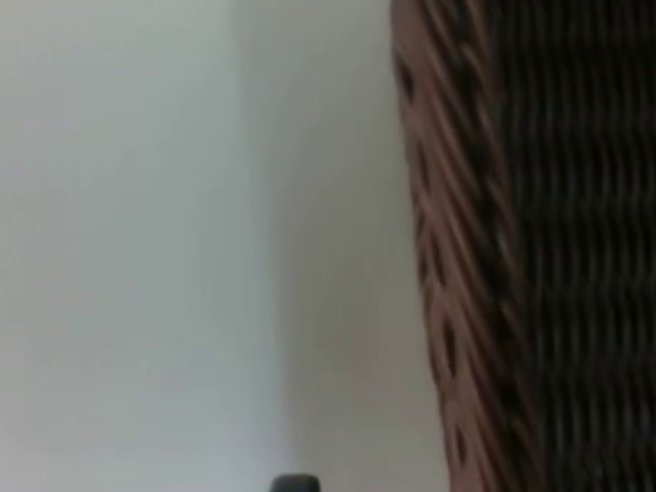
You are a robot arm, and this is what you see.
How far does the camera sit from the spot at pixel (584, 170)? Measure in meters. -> 0.26 m or so.
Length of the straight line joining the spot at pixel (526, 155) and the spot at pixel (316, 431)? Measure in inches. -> Approximately 4 in.
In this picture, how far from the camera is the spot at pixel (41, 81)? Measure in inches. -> Approximately 9 in.
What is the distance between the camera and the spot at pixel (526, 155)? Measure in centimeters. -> It's 26 cm away.
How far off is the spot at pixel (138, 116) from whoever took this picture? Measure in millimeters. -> It's roughly 232 mm from the lens.
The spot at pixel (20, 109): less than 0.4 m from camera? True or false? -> True.
